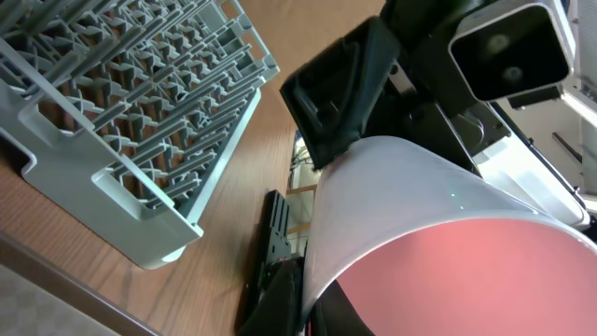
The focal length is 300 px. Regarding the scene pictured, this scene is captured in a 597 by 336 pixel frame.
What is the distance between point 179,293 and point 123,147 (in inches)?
7.64

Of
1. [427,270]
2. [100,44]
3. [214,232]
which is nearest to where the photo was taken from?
[427,270]

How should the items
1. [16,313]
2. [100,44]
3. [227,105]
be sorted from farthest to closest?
[227,105], [100,44], [16,313]

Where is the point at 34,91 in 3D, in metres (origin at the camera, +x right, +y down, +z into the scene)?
(-0.205, -0.059, 0.231)

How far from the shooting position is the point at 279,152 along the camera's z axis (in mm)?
776

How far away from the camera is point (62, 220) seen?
292 millimetres

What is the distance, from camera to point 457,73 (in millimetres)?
166

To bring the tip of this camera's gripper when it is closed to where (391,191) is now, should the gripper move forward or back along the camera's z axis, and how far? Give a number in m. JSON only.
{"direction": "back", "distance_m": 0.022}

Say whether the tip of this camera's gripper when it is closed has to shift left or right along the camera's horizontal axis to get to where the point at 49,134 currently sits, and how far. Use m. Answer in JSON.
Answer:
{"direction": "left", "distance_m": 0.209}

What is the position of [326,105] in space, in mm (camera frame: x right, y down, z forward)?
(13, -31, 150)

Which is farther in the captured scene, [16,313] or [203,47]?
[203,47]

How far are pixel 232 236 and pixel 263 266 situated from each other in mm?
72

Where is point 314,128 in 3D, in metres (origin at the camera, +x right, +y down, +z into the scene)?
(0.006, -0.017, 0.127)

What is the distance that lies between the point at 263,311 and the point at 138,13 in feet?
1.775

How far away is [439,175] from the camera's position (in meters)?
0.076

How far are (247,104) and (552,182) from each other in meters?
0.457

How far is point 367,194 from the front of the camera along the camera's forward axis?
7.8cm

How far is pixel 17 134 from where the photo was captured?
247 mm

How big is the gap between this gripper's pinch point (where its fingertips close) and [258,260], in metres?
0.448

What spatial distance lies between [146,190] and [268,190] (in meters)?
0.373

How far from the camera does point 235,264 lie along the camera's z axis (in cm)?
48.7

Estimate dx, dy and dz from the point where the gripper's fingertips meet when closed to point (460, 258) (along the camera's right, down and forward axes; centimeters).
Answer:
(6.0, -0.1, 1.6)

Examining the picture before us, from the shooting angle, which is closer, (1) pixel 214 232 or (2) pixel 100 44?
(2) pixel 100 44

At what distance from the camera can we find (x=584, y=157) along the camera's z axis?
4025 mm

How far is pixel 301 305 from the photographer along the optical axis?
0.072 m

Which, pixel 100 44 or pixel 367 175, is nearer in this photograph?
pixel 367 175

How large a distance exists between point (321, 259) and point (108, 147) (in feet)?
0.819
